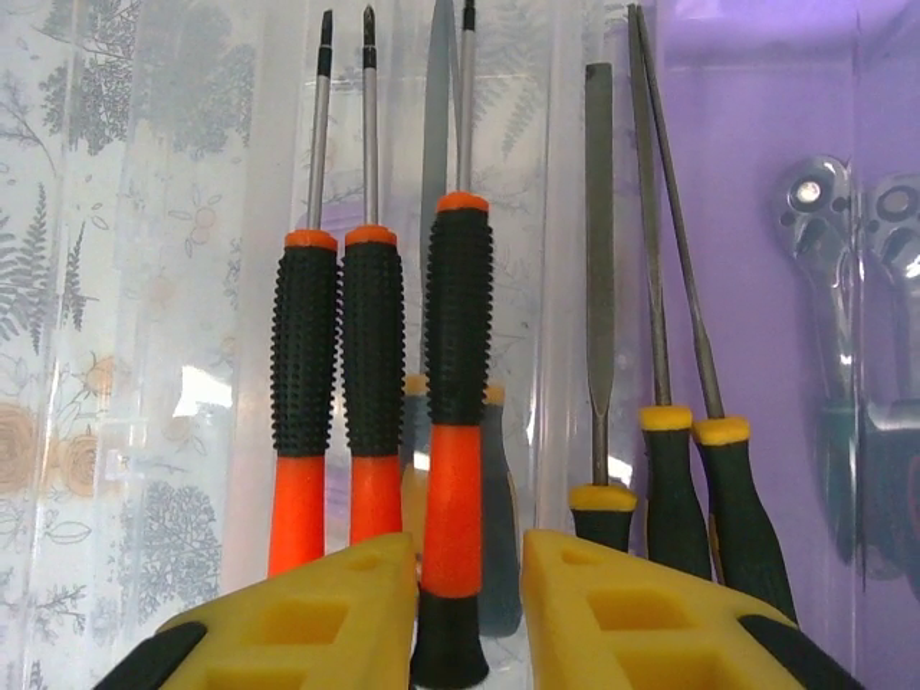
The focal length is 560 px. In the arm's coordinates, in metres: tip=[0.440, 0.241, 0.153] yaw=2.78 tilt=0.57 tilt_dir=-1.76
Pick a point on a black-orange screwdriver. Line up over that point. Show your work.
Black-orange screwdriver: at (457, 416)
Where the gripper would land: (473, 552)
Offset right in the picture ≈ -0.003 m
Offset up in the picture ≈ 0.024 m
Picture right, in the arm's axes = (cos(yaw), sin(yaw)) = (cos(2.78), sin(2.78)) = (-0.935, 0.354)
Picture up, in the arm's axes = (-sin(yaw), cos(yaw)) = (-0.354, -0.935)
Move = offset right * picture right + offset up * picture up = -0.003 * (-0.935, 0.354) + 0.024 * (-0.354, -0.935) = (-0.006, -0.024) m
Target = tip + move = (0.440, 0.241) + (-0.006, -0.024) = (0.434, 0.217) m
Distance to move = sqrt((-0.006)^2 + (-0.024)^2) = 0.025 m
Lined up before moving (within 0.02 m)? 0.025 >= 0.02, so no
